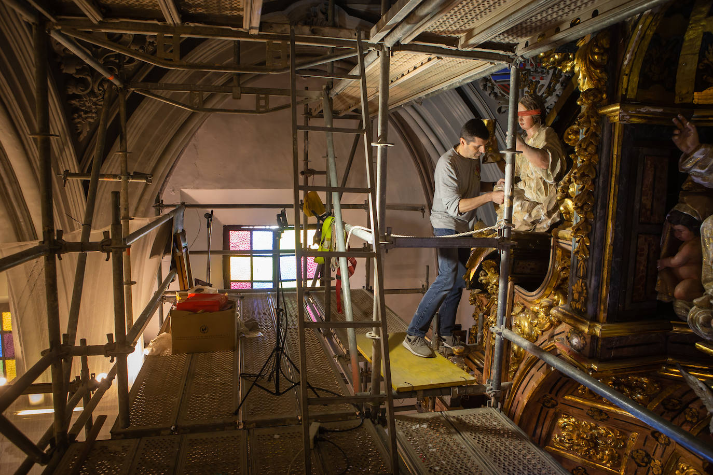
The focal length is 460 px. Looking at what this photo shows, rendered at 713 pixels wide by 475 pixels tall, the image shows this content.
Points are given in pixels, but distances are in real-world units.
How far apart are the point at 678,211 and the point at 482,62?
165 cm

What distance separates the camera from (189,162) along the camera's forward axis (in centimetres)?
886

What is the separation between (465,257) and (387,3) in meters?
4.25

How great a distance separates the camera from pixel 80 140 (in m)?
5.19

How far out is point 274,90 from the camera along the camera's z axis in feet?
12.9

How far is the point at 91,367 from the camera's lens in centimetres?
593

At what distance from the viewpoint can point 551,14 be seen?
251 cm

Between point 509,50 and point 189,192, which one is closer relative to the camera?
point 509,50

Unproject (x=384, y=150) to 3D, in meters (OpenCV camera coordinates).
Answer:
(0.16, -0.51, 2.73)

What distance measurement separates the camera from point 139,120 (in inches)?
236

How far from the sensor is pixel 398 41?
103 inches

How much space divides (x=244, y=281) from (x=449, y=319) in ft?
20.8

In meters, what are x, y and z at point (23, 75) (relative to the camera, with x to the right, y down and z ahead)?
(-3.31, -1.61, 4.61)

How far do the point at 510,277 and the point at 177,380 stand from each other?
3.11 meters

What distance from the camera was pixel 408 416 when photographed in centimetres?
304

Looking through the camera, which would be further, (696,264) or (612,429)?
(612,429)

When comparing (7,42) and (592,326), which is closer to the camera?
(592,326)

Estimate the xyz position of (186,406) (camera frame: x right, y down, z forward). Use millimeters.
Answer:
(-1145, 1134, 3119)

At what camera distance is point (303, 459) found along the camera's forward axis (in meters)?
2.56

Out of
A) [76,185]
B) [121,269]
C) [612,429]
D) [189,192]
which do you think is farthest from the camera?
[189,192]

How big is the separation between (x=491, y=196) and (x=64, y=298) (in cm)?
508

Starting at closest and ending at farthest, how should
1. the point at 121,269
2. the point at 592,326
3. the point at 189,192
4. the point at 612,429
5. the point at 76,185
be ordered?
the point at 121,269
the point at 592,326
the point at 612,429
the point at 76,185
the point at 189,192

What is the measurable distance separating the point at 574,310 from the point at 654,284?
56 cm
